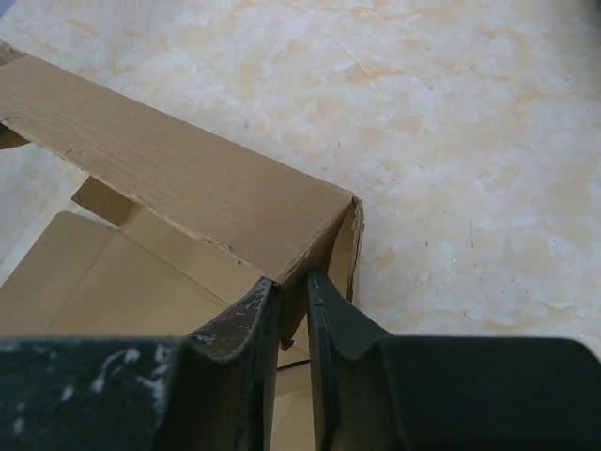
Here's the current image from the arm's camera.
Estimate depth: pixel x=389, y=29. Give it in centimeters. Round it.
41
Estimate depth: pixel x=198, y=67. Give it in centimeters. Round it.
44
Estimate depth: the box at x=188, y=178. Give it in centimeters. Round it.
16
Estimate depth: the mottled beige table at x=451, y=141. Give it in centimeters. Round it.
35
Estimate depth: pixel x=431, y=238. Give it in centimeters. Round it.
32
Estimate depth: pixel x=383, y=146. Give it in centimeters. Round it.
36
